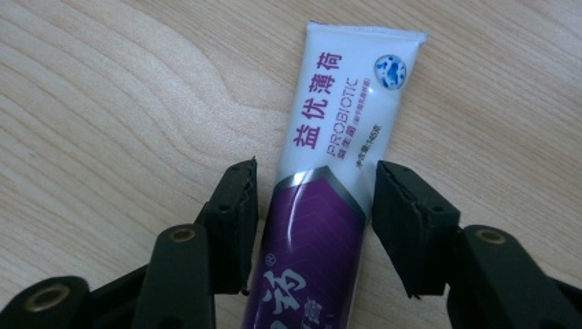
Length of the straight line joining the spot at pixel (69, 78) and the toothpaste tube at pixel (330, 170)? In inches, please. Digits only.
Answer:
4.4
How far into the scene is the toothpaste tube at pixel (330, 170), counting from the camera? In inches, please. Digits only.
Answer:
3.8
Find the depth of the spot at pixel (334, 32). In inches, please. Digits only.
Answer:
4.5
